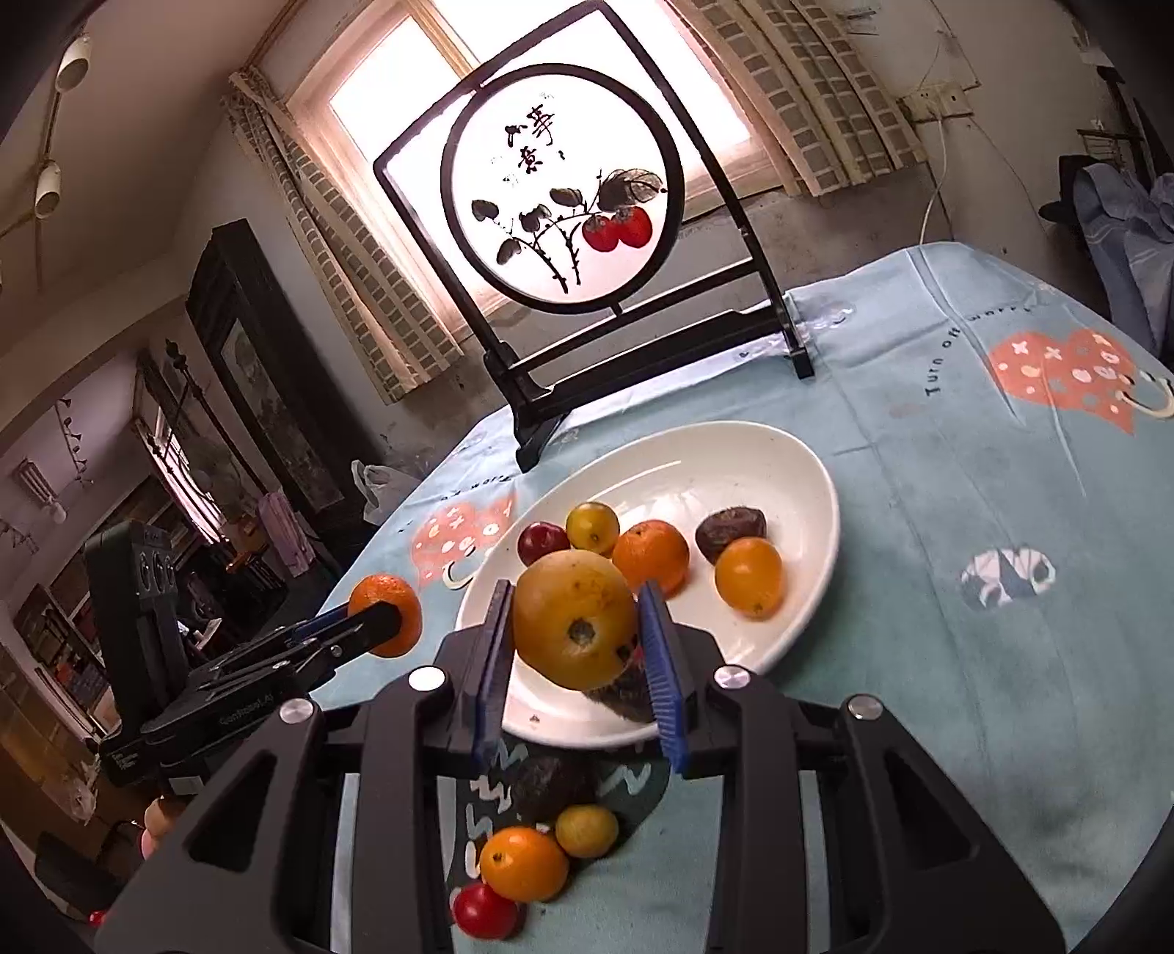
If you convert top-origin pixel y to y-up coordinates using y' = height - y, which has the larger y', the yellow-orange fruit at (573,617) or the yellow fruit at (588,830)?
=> The yellow-orange fruit.
Compared with the yellow-orange fruit at (573,617), does the orange fruit at (523,863) have more room between it and the photo's bottom edge?
=> No.
